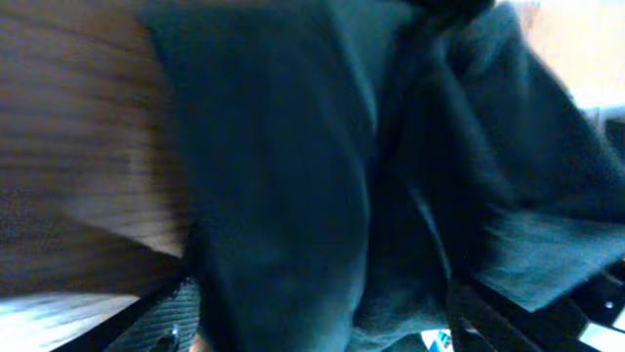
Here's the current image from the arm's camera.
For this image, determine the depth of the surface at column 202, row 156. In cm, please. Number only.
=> 8.4
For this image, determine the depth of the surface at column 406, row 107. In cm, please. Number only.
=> 11.5
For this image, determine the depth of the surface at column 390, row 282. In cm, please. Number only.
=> 11.1
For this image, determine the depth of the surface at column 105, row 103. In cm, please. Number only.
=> 6.7
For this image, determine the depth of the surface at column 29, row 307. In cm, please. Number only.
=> 6.5
